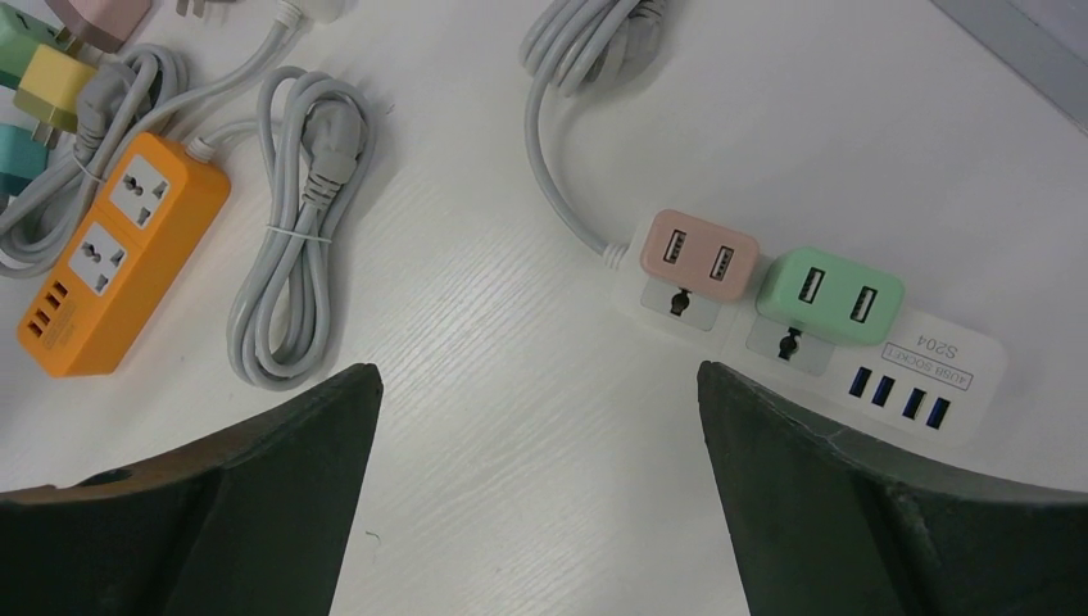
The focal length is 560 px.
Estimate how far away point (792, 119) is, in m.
0.269
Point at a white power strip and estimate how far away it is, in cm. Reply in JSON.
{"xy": [916, 384], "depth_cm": 22.7}
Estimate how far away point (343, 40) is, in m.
0.328
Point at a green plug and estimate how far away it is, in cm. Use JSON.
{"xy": [829, 295], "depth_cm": 19.3}
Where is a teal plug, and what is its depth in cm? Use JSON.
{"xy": [25, 154], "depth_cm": 36.4}
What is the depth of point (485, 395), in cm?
30.1
